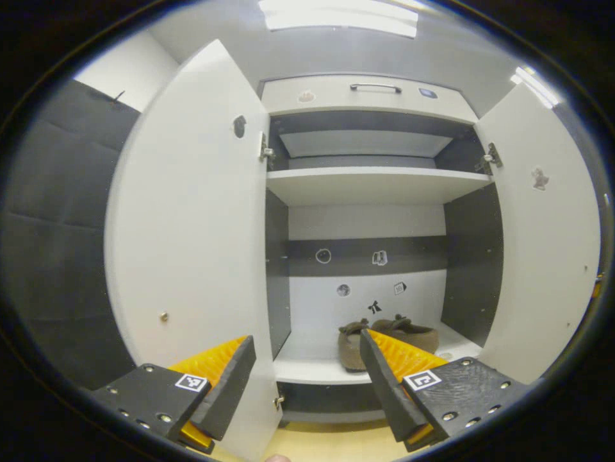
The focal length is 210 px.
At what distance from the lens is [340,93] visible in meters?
0.41

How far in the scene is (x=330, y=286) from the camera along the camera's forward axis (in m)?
0.62

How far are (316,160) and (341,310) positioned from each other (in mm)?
565

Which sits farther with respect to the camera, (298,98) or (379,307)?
(379,307)

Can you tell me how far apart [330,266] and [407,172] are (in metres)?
0.39

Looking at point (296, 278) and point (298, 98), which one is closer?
point (298, 98)

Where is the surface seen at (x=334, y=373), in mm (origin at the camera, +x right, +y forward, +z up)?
(73, 401, -411)

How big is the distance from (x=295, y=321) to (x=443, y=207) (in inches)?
26.61

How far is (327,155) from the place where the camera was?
640 mm

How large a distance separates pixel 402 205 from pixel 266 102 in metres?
0.54

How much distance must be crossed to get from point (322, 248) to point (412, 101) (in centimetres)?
57.3

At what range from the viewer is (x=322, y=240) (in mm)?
637

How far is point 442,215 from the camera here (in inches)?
23.71

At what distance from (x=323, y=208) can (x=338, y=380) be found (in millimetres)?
563

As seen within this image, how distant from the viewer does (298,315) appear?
627mm

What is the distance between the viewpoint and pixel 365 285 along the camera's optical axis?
24.19 inches

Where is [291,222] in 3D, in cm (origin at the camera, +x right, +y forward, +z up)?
(-5.2, 64.6, 2.9)

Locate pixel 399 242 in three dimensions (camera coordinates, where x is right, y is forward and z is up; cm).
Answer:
(29.8, 61.5, -4.3)

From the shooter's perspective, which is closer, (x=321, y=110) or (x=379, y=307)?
(x=321, y=110)

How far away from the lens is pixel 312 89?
1.369ft

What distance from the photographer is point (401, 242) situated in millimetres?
614
